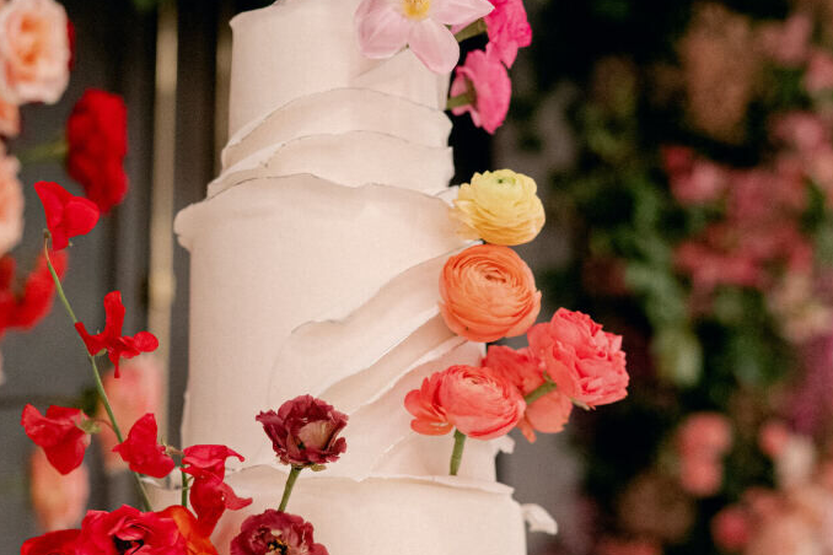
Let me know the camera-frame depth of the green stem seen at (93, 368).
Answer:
It's 1.53 m away.
